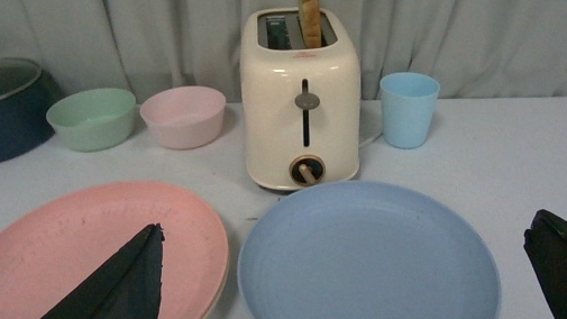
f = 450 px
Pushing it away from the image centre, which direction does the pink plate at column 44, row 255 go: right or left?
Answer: Left.
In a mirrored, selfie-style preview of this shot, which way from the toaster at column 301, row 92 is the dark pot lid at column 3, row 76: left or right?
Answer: Right.
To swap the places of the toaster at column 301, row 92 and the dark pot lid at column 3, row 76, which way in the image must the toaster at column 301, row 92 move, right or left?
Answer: Left.
